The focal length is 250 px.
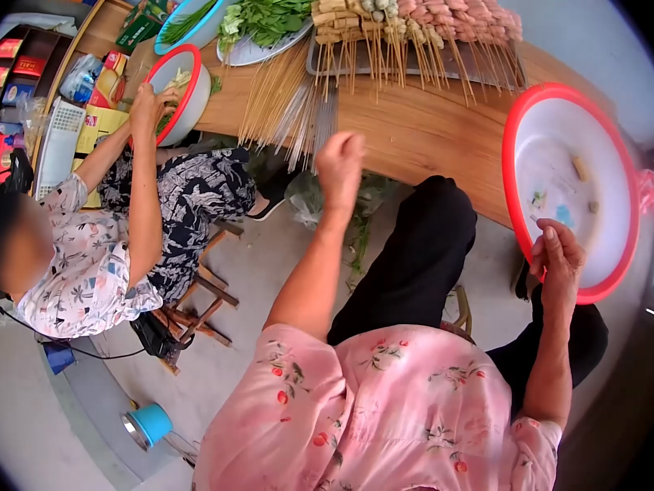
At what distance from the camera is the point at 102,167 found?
0.479 metres

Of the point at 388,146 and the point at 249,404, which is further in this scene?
the point at 388,146

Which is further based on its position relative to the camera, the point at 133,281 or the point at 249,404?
the point at 133,281

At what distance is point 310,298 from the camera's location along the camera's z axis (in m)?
0.337

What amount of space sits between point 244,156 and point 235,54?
1.209 feet

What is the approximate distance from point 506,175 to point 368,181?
428mm

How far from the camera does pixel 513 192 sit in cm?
28.1

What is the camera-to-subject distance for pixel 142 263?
15.63 inches

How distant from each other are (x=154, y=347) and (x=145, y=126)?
28.77 inches

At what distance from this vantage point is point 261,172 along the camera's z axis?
2.935ft

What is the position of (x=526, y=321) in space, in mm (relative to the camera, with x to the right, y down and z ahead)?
(644, 241, 587)

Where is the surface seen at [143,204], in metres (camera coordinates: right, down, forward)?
(-0.345, -0.078, 0.377)

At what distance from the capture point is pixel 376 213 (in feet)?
2.387

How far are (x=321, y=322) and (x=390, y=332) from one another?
9.7cm

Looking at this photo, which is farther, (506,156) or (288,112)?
(288,112)

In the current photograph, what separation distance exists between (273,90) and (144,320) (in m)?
0.871

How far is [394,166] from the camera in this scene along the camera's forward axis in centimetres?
45.5

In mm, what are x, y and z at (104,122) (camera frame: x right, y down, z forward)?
(-968, -546, 669)

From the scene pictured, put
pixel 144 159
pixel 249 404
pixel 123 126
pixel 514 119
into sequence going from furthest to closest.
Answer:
pixel 123 126
pixel 144 159
pixel 514 119
pixel 249 404

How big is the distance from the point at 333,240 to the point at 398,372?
192 mm

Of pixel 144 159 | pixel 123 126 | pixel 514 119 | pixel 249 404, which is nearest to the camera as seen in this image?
pixel 249 404

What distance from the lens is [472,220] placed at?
290 millimetres

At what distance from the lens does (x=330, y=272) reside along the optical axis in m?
0.353
